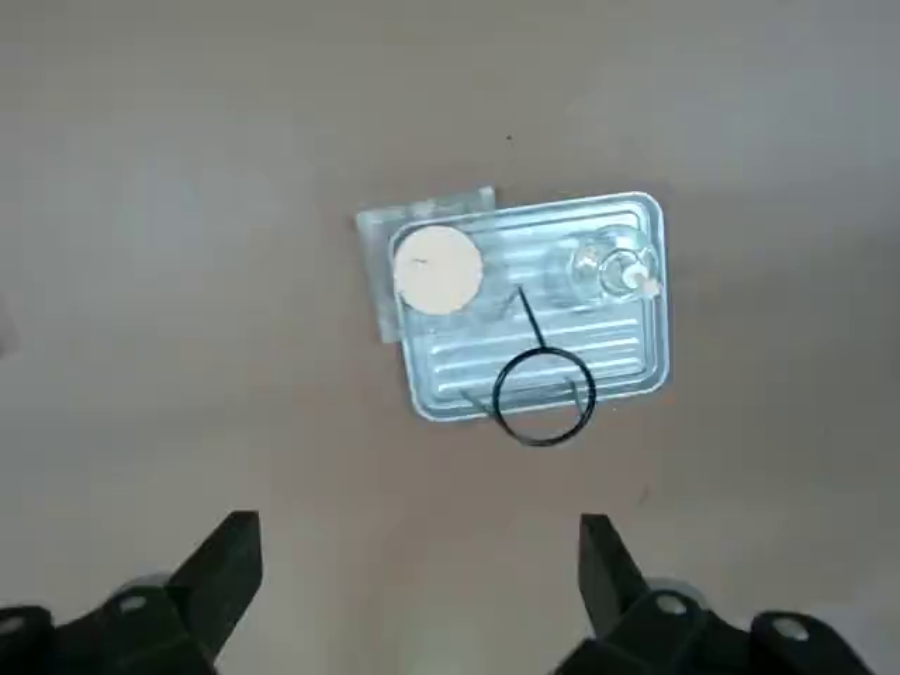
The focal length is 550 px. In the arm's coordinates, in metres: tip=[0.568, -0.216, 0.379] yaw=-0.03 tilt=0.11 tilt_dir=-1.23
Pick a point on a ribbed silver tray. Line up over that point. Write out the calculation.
Ribbed silver tray: pixel (454, 355)
Spot straight below the gripper: (434, 309)
Offset right in the image ≈ 0.019 m
Offset up in the image ≈ -0.047 m
Image right, in the arm's axes = (cos(yaw), sin(yaw)) = (cos(-0.03), sin(-0.03)) = (1.000, -0.030)
Image up, in the arm's axes = (-sin(yaw), cos(yaw)) = (0.030, 1.000)
Move = offset right × image right + offset up × image up = 0.019 × (1.000, -0.030) + (-0.047) × (0.030, 1.000) = (0.018, -0.048) m
New position = tip + move = (0.568, -0.216) + (0.018, -0.048) = (0.586, -0.264) m
Distance to move = √(0.018² + (-0.048)²) = 0.051 m
Already lined up (within 0.02 m)? 0.051 ≥ 0.02, so no
